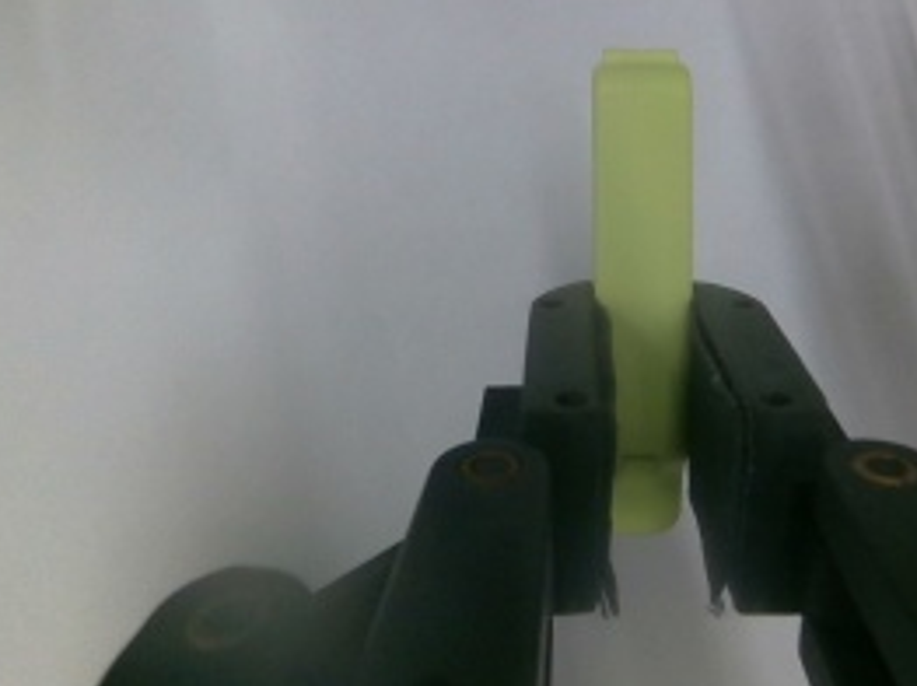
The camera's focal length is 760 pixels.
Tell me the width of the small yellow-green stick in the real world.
1.1 cm.
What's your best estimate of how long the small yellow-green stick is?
5.7 cm.
